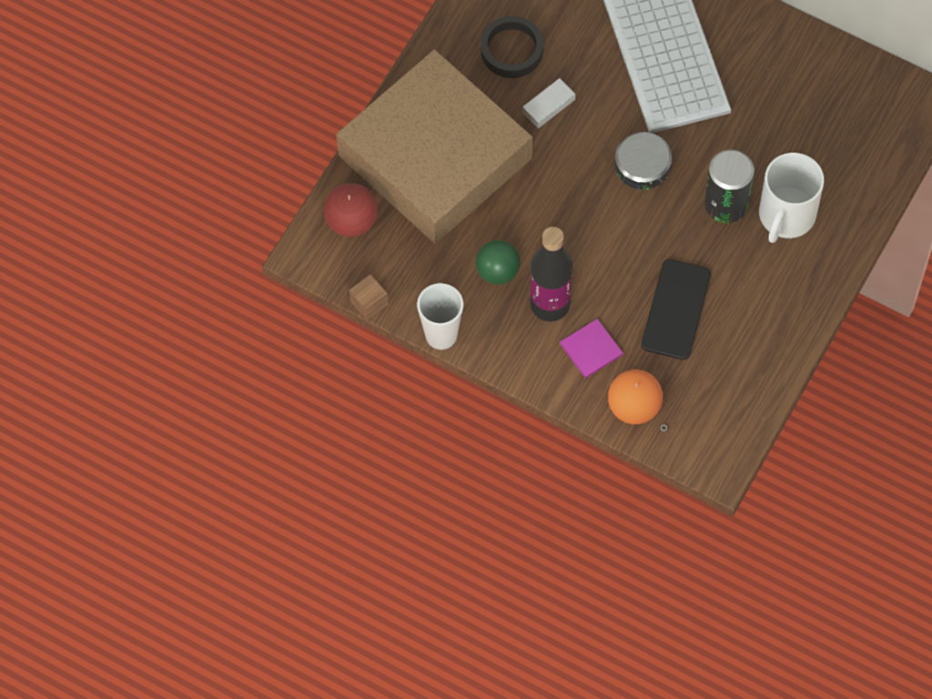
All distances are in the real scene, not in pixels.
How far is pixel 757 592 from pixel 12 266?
1.464m

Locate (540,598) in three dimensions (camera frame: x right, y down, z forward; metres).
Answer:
(0.128, 0.429, 5.269)

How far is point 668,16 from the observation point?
4742mm

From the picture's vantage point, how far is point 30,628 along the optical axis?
5.255 meters

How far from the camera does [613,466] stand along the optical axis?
5.365 metres

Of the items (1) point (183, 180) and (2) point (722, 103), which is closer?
(2) point (722, 103)

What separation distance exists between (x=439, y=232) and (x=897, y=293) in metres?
1.163

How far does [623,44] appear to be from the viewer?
472.5 centimetres

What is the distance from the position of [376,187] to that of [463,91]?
0.643 feet

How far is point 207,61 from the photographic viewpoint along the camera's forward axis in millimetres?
5695

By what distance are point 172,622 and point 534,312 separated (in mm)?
1068

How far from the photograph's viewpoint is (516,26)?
4744mm

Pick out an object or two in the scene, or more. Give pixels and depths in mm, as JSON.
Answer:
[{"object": "cube", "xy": [369, 297], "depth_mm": 4528}, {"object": "can", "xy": [729, 186], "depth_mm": 4506}]

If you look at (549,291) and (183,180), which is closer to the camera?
(549,291)

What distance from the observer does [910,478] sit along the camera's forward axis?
5.352 meters

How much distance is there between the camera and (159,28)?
5724 mm

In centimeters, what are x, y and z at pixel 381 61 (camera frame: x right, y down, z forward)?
(-15.7, -53.6, 569.2)
